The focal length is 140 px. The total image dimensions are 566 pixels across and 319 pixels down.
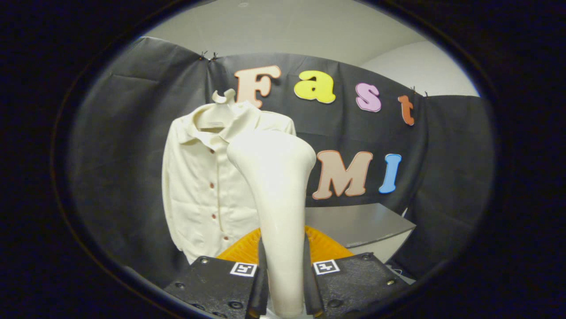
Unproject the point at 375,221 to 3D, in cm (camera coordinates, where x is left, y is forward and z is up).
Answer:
(-35.7, 45.0, -26.9)

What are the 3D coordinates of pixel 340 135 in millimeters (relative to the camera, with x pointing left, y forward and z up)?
(-272, 686, 161)

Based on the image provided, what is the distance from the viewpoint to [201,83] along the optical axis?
0.585 meters

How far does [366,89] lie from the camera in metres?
0.648

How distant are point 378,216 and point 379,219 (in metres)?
0.035

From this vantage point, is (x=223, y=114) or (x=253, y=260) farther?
(x=223, y=114)

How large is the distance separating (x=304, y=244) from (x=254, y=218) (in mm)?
274

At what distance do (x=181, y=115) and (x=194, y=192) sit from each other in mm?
540

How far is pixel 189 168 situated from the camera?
316 mm

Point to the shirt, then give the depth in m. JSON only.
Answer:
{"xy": [199, 186], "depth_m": 0.321}

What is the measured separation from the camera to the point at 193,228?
319mm

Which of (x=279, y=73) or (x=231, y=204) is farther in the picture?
(x=279, y=73)

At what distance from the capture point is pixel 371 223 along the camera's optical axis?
1.410 ft

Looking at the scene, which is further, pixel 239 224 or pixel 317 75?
pixel 317 75

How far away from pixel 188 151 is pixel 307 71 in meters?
0.742

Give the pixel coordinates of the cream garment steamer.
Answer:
[276,199]

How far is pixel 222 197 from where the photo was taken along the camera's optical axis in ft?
1.082

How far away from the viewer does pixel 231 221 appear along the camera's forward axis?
13.10 inches

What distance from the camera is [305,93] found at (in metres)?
0.655
